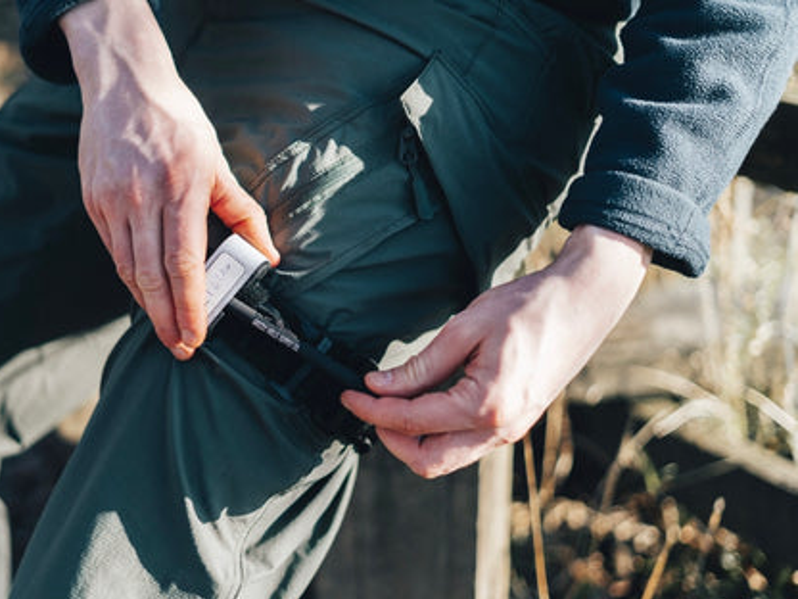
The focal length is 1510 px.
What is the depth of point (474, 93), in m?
0.903
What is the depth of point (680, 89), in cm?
85.9
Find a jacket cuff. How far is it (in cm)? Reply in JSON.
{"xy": [641, 217], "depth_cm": 84.8}
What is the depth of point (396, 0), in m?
0.911
